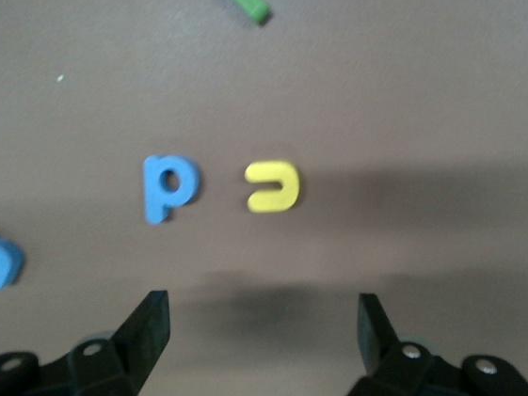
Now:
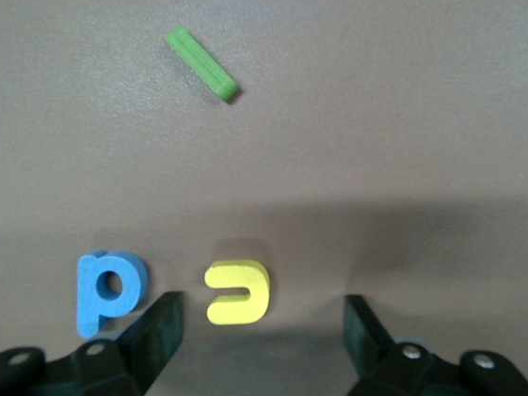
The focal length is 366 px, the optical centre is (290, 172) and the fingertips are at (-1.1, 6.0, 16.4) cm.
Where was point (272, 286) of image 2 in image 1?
[302, 181]
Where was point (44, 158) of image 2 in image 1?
[110, 80]
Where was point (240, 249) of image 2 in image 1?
[274, 151]
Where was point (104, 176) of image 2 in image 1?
[160, 93]
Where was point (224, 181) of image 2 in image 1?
[258, 94]
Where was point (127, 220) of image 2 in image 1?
[180, 129]
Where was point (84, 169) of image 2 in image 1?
[143, 88]
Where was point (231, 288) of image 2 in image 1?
[267, 182]
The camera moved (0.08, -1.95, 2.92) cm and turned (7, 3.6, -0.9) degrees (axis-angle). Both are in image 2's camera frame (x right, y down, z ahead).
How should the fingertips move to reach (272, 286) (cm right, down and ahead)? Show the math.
Same point in image 1: (302, 181)
Lens distortion: small
With the camera's turn undone = (302, 181) rotated by (-7, -3.6, 0.9) degrees = (278, 226)
Parallax in y = 226 - 286 = -60 px
Pixels from centre = 226 - 172 = 54 px
Depth = (focal length * move down - pixels from centre * move ahead) / parallax = (366 * (-1.95) - 54 * 2.92) / (-60) = (-713.7 - 157.68) / (-60) = -871.38 / (-60) = 14.5 cm
Right of the camera = (x - centre x) * depth / focal length = (272 - 290) * 14.5 / 366 = -0.7 cm
Down from the camera = (y - centre y) * depth / focal length = (286 - 172) * 14.5 / 366 = 4.5 cm
Offset = (right, down, depth) - fingertips = (-0.7, 4.5, 14.5) - (-1.1, 6.0, 16.4) = (0.4, -1.5, -1.9) cm
Is that point where the fingertips would close? maybe
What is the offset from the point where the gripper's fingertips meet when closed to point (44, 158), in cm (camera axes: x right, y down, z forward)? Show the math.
Same point in image 1: (110, 80)
Lens distortion: small
With the camera's turn undone = (110, 80) rotated by (-7, -3.6, 0.9) degrees = (86, 121)
Parallax in x = 86 - 44 = 42 px
Pixels from centre = 86 - 290 = -204 px
Depth = (focal length * move right - pixels from centre * move ahead) / parallax = (366 * 0.08 - (-204) * 2.92) / 42 = (29.28 - (-595.68)) / 42 = 624.96 / 42 = 14.9 cm
Right of the camera = (x - centre x) * depth / focal length = (44 - 290) * 14.9 / 366 = -10.0 cm
Down from the camera = (y - centre y) * depth / focal length = (158 - 172) * 14.9 / 366 = -0.6 cm
Offset = (right, down, depth) - fingertips = (-10.0, -0.6, 14.9) - (-1.1, 6.0, 16.4) = (-8.9, -6.6, -1.5) cm
Is that point where the fingertips would close? no
